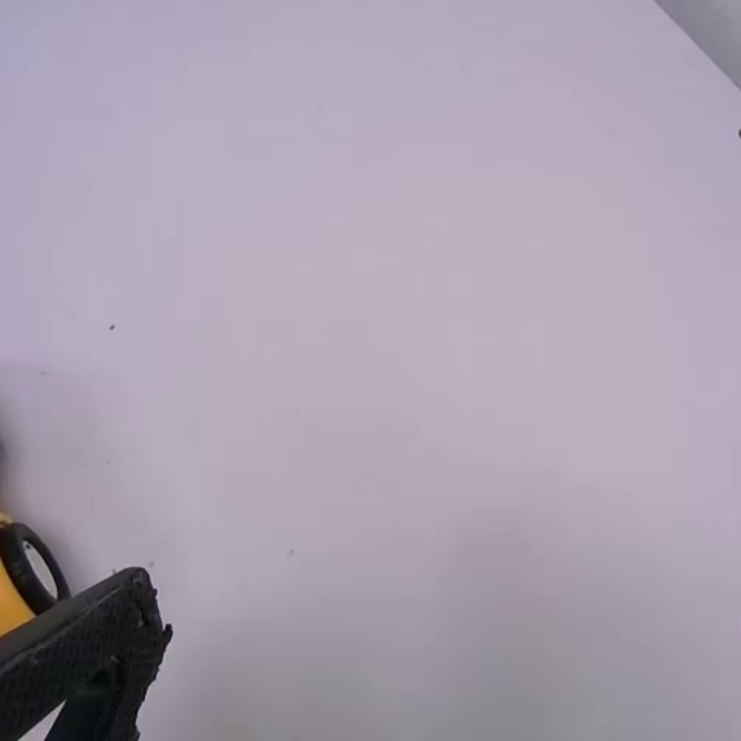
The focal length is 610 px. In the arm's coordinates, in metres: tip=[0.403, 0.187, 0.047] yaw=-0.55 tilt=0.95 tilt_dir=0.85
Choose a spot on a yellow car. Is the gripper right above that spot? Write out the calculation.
Yellow car: at (10, 579)
Where the gripper would land: (384, 639)
Gap right in the picture ≈ -0.086 m
Gap up in the picture ≈ 0.008 m
Picture right, in the arm's axes = (cos(yaw), sin(yaw)) = (cos(-0.55), sin(-0.55)) = (0.853, -0.523)
Picture up, in the arm's axes = (-sin(yaw), cos(yaw)) = (0.523, 0.853)
Move = gap right × picture right + gap up × picture up = -0.086 × (0.853, -0.523) + 0.008 × (0.523, 0.853) = (-0.069, 0.052) m
Goal = tip + move = (0.403, 0.187) + (-0.069, 0.052) = (0.334, 0.239) m
Length of the move = √((-0.069)² + 0.052²) = 0.086 m
Lined up (within 0.02 m)? 0.086 ≥ 0.02, so no
